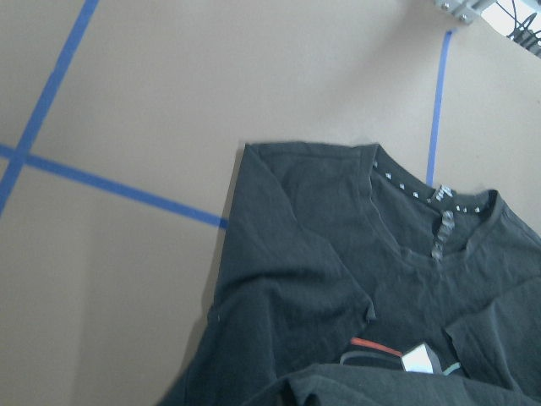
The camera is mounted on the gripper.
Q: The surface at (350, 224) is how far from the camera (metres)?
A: About 0.414 metres
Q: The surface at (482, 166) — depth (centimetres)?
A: About 50.8 centimetres
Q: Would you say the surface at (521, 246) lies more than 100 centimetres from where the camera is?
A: Nope
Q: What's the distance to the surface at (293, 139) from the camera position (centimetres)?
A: About 41.1 centimetres
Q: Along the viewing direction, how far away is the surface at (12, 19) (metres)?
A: About 0.329 metres
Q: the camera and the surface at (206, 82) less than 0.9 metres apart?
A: Yep
